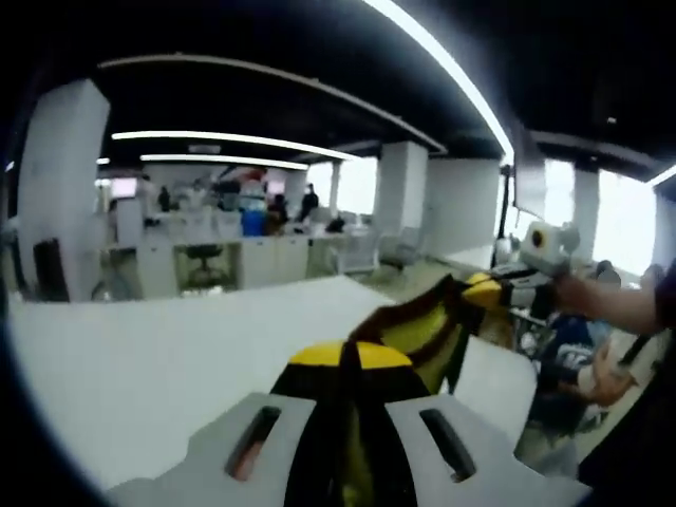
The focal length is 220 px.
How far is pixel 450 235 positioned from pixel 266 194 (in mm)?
4413

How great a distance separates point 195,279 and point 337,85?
11.061ft

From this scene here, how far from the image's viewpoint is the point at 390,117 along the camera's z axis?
3161 mm

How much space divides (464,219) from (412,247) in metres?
2.118

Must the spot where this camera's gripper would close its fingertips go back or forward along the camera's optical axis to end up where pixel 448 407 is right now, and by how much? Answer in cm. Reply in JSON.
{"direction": "back", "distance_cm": 7.5}

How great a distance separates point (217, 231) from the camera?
2.075 meters

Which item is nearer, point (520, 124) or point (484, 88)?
point (520, 124)

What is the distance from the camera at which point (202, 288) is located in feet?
7.810

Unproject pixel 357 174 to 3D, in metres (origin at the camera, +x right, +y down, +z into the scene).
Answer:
(0.301, -2.166, 6.453)

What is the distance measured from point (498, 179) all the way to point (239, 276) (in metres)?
5.079

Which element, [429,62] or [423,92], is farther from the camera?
[423,92]

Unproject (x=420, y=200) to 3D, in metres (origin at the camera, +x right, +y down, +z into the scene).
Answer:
(1.586, -1.025, 4.606)

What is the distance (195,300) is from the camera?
2.634ft

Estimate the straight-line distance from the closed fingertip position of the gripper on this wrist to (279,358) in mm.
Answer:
571

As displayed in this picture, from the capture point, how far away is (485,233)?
13.914ft

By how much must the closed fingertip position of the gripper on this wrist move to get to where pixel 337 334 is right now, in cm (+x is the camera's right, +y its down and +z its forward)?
(-3.3, 25.6, 63.1)

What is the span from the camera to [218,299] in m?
0.860

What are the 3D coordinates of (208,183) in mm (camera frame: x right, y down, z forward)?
(-4332, -2008, 5851)

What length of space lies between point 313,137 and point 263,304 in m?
4.923

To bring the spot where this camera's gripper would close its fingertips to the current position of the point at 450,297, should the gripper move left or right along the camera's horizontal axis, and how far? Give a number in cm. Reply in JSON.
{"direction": "right", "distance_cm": 11.7}

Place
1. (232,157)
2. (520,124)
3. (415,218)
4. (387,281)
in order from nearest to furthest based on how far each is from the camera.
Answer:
(520,124) < (387,281) < (415,218) < (232,157)

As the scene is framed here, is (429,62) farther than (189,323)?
Yes

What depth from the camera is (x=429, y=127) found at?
3710 mm

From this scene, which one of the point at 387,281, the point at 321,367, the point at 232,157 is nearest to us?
the point at 321,367

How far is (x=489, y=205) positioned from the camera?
4119mm

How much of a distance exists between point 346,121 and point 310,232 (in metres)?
2.553

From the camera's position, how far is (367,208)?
6.314 meters
